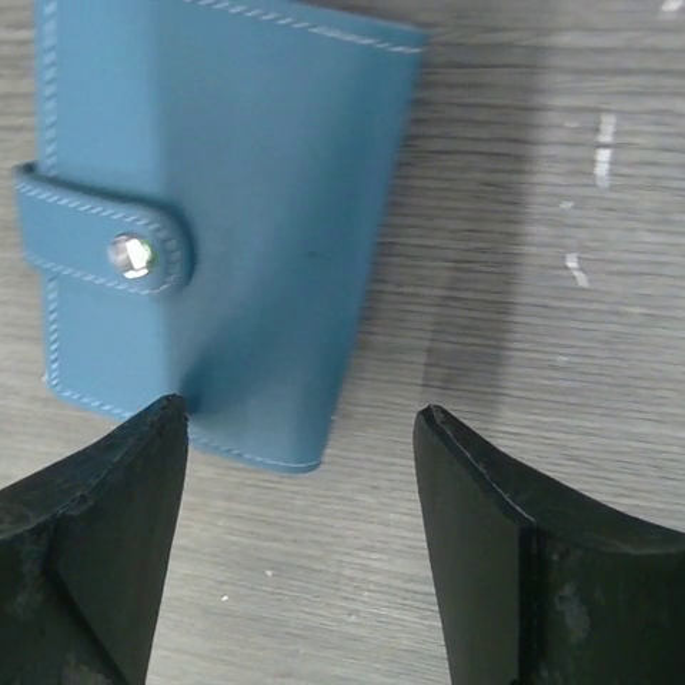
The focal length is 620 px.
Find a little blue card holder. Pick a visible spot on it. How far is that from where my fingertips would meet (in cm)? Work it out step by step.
Where the fingertips would meet: pixel (299, 414), depth ~ 14.9 cm
Little blue card holder: pixel (204, 184), depth ~ 12.4 cm
Forward = object depth - fingertip depth = 12.4 - 14.9 = -2.5 cm
Right of the fingertips ~ -1.8 cm
Down from the fingertips ~ -4.9 cm
Distance = sqrt(forward**2 + right**2 + down**2) = sqrt((-2.5)**2 + (-1.8)**2 + (-4.9)**2) = 5.8 cm
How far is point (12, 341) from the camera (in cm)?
17.9
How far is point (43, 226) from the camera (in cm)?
13.6
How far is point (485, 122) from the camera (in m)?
0.12
